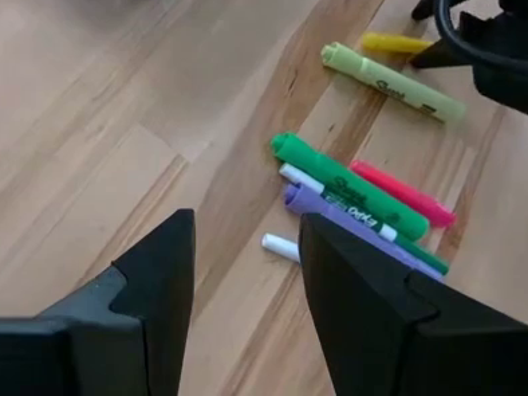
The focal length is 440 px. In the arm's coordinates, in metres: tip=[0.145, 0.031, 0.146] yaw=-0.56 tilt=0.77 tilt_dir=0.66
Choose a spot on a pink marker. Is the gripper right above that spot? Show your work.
Pink marker: at (410, 196)
Going straight down, the gripper lands at: (152, 284)
Offset right in the image ≈ 0.179 m
Offset up in the image ≈ 0.063 m
Image right, in the arm's axes = (cos(yaw), sin(yaw)) = (cos(-0.56), sin(-0.56)) = (0.847, -0.531)
Image up, in the arm's axes = (-sin(yaw), cos(yaw)) = (0.531, 0.847)
Move = offset right · image right + offset up · image up = 0.179 · (0.847, -0.531) + 0.063 · (0.531, 0.847) = (0.185, -0.042) m
Goal = tip + move = (0.145, 0.031) + (0.185, -0.042) = (0.330, -0.011) m
Length of the move = √(0.185² + (-0.042)²) = 0.190 m
Lined up (within 0.02 m)? 0.190 ≥ 0.02, so no
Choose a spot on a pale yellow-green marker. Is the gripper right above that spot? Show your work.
Pale yellow-green marker: at (342, 59)
Going straight down, the gripper lands at: (152, 284)
Offset right in the image ≈ 0.129 m
Offset up in the image ≈ 0.160 m
Image right, in the arm's axes = (cos(yaw), sin(yaw)) = (cos(-0.56), sin(-0.56)) = (0.847, -0.531)
Image up, in the arm's axes = (-sin(yaw), cos(yaw)) = (0.531, 0.847)
Move = offset right · image right + offset up · image up = 0.129 · (0.847, -0.531) + 0.160 · (0.531, 0.847) = (0.194, 0.067) m
Goal = tip + move = (0.145, 0.031) + (0.194, 0.067) = (0.339, 0.098) m
Length of the move = √(0.194² + 0.067²) = 0.205 m
Lined up (within 0.02 m)? 0.205 ≥ 0.02, so no
